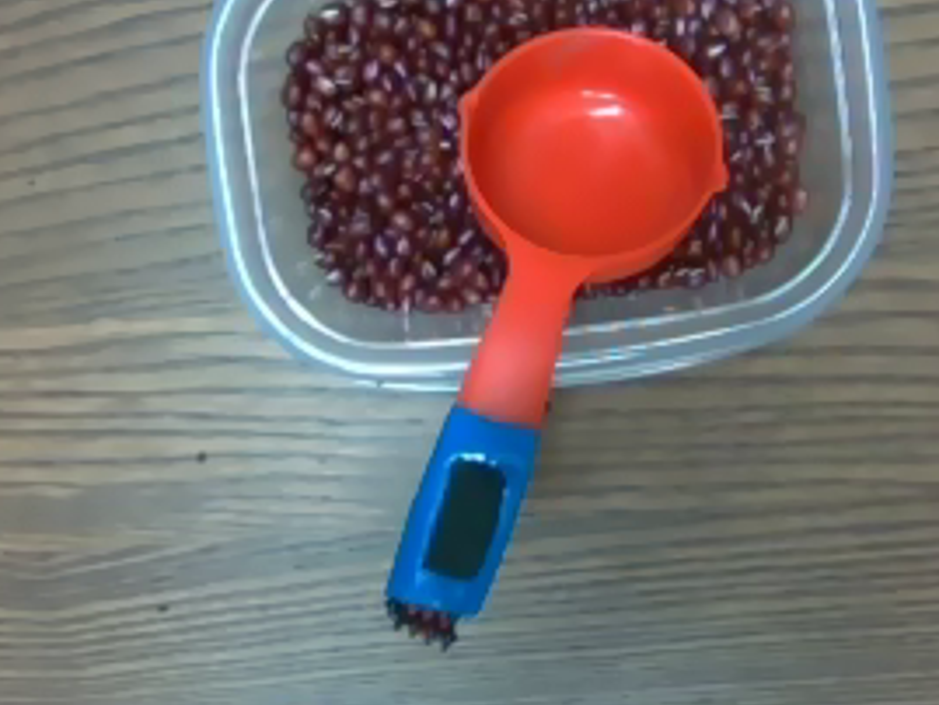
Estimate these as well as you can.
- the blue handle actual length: 4.4 cm
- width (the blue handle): 2.2 cm
